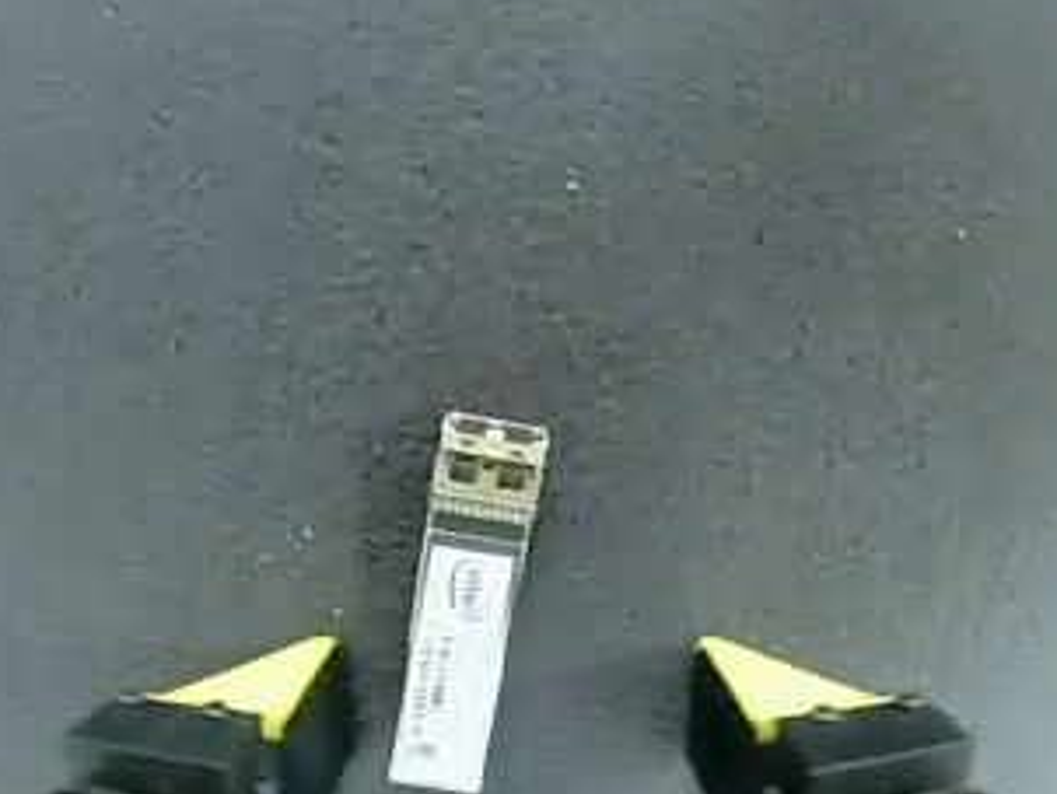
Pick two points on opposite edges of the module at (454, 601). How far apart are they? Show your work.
Real size ≈ 1.3 cm
Edges: (414, 595), (511, 611)
Size in the image = sqrt((511 - 414)^2 + (611 - 595)^2) = 98 px
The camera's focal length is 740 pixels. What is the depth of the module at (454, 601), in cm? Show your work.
Distance = focal length * real size / size in the image = 740 * 1.3 / 98 = 9.8 cm
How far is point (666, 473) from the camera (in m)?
0.104
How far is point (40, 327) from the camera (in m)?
0.100
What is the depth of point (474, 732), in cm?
9.5
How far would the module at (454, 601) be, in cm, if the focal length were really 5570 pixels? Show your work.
Distance = focal length * real size / size in the image = 5570 * 1.3 / 98 = 73.9 cm
